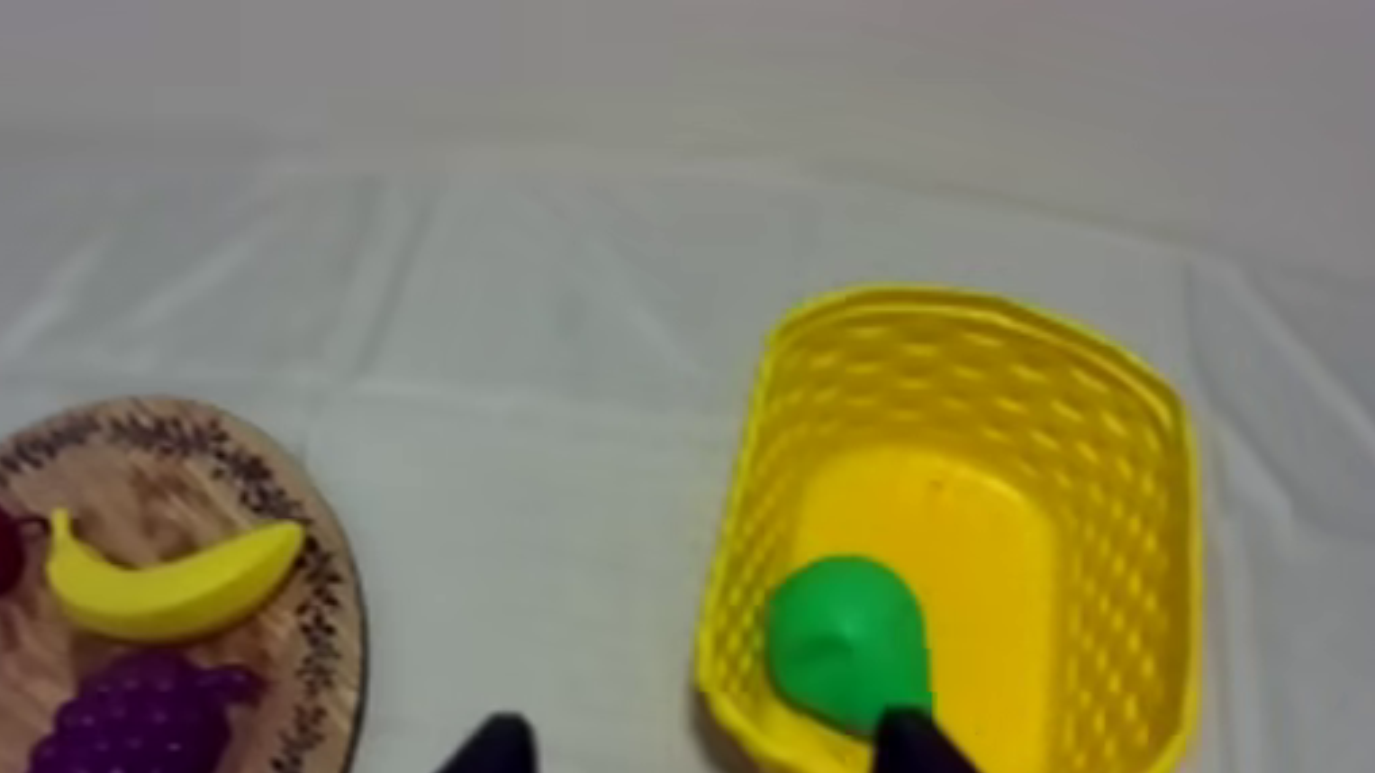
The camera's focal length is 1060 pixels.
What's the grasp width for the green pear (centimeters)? 6.3
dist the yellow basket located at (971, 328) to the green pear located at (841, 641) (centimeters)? 14.3
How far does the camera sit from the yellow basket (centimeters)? 42.6
